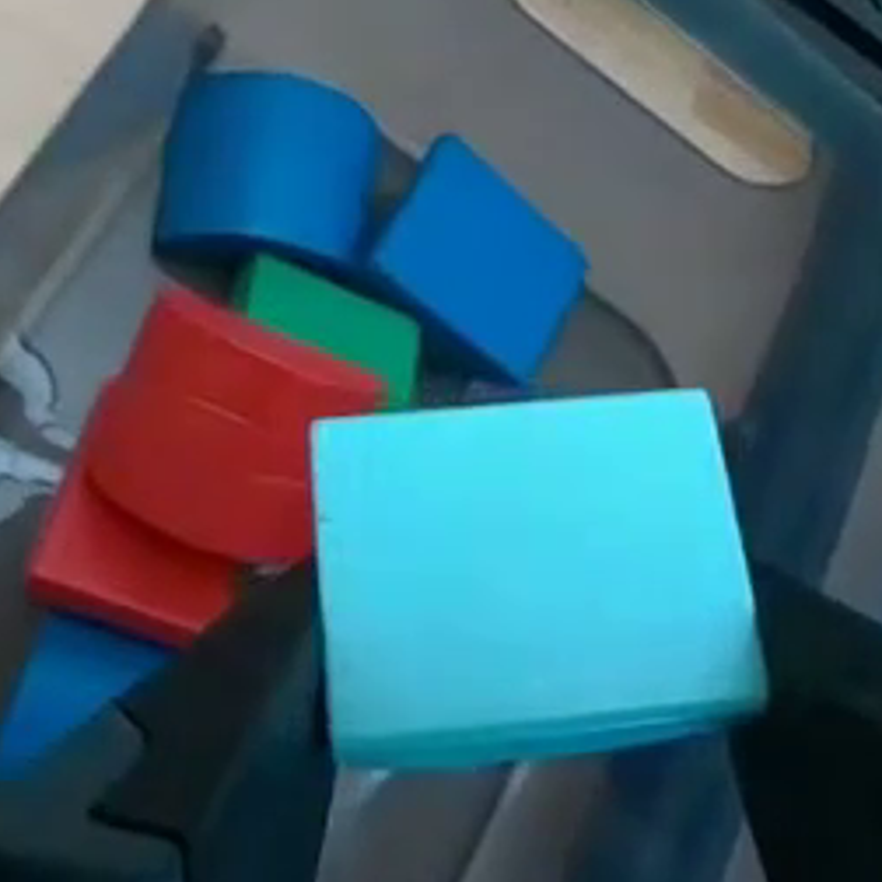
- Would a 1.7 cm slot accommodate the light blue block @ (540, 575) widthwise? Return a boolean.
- False
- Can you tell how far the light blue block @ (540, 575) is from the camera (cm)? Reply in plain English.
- Somewhere near 9.2 cm.
